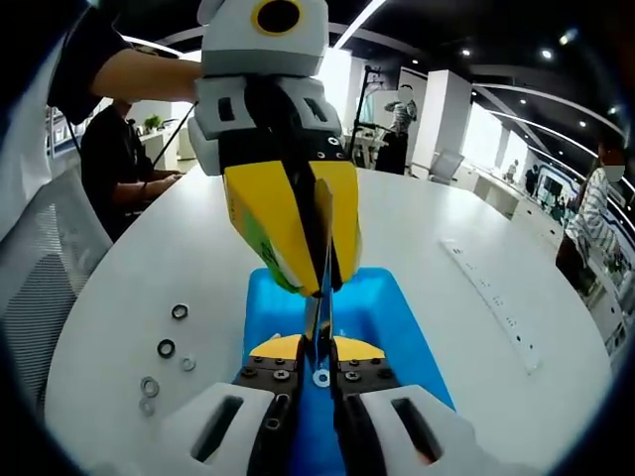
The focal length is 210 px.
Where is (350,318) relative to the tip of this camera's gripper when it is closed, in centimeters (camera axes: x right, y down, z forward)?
(2.8, 1.2, 6.8)

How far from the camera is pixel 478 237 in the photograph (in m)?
0.40

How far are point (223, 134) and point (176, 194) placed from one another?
1.356 ft

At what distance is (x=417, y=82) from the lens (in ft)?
10.38

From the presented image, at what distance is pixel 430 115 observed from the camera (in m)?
3.16

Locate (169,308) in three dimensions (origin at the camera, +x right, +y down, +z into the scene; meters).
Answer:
(-0.152, 0.067, 0.167)

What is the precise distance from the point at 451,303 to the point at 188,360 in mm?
296

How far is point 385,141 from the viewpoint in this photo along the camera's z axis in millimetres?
2001

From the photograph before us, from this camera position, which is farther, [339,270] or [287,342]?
[287,342]

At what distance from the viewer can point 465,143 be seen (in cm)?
335.5

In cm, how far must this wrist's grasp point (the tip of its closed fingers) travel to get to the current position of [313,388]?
5.1

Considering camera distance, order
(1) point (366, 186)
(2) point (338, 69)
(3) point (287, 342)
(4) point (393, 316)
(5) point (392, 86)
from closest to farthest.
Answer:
(3) point (287, 342)
(4) point (393, 316)
(1) point (366, 186)
(5) point (392, 86)
(2) point (338, 69)

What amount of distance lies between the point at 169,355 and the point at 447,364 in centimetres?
26.0

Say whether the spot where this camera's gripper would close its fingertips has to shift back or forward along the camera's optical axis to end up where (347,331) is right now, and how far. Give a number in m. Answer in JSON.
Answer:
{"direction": "forward", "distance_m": 0.056}

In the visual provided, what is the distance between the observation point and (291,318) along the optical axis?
18.4cm

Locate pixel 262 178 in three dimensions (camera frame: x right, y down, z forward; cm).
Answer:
(-2.0, -2.3, 7.1)

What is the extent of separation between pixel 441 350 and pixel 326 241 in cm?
19.1

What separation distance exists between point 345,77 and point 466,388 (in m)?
4.66

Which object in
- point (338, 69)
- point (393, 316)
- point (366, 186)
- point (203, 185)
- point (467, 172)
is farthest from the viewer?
point (338, 69)

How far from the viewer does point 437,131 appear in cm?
309.4

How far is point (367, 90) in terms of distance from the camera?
1.45 meters

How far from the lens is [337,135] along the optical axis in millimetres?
95

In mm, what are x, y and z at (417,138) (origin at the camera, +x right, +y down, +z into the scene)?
(2075, -2195, 3669)

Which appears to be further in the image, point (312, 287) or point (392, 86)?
point (392, 86)

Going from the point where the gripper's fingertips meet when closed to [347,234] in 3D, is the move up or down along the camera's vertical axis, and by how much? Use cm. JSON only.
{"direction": "up", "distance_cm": 6.5}

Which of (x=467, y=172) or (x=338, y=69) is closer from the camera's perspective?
(x=467, y=172)

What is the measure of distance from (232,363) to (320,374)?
72 mm
